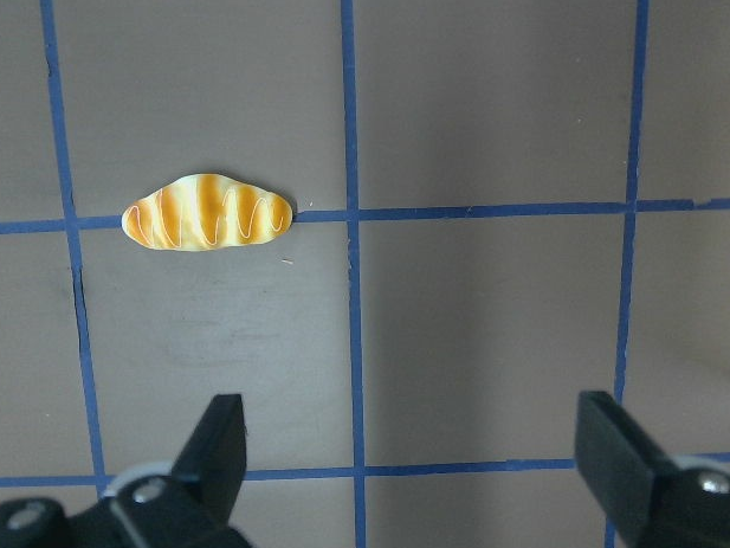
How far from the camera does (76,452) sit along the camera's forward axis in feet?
1.67

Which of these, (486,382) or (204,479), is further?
(486,382)

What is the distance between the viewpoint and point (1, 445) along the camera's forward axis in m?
0.51

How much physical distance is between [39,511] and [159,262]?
403 mm

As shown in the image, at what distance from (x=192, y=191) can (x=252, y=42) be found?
5.05 inches

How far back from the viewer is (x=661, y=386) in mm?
500

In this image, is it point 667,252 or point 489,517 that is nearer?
point 667,252

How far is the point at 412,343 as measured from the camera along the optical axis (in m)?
0.49

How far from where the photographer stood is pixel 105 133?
17.83 inches

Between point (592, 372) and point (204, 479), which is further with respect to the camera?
point (592, 372)

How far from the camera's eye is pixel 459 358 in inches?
19.42

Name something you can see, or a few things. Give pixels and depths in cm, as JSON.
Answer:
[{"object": "toy bread roll", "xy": [206, 214], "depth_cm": 44.4}]

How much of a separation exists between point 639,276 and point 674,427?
0.15 meters

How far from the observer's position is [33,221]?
0.47 m

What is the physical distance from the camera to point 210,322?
48.5 centimetres

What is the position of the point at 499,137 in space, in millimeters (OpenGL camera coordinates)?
(112, 113, -456)

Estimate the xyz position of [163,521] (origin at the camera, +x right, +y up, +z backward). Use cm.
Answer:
(-3.2, -4.0, -9.0)

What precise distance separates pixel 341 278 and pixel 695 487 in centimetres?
39.1
